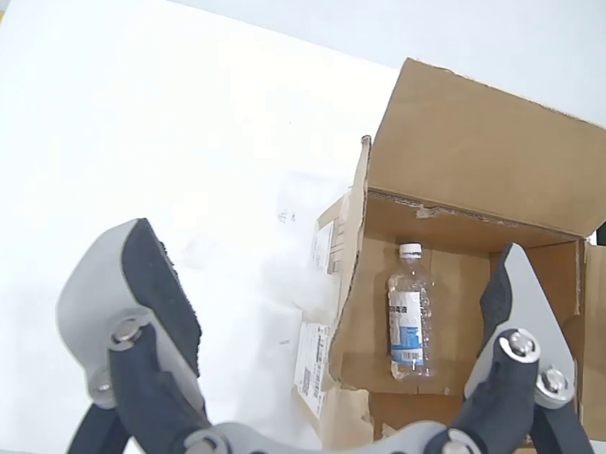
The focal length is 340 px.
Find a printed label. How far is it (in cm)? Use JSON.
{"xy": [403, 303], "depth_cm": 44.2}
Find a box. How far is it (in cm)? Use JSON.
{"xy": [466, 170], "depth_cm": 33.3}
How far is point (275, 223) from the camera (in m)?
0.466
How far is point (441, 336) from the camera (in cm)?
50.1
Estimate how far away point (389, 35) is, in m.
1.314
